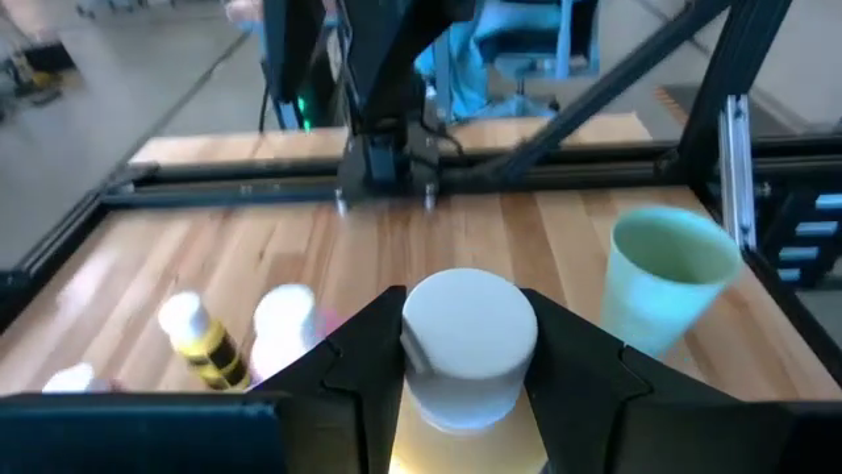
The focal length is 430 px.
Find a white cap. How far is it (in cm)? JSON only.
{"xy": [182, 316], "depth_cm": 28.5}
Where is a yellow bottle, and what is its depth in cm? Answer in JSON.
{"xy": [200, 340], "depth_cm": 29.6}
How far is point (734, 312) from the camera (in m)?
0.371
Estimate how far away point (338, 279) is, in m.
0.435
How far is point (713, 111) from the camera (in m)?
0.441
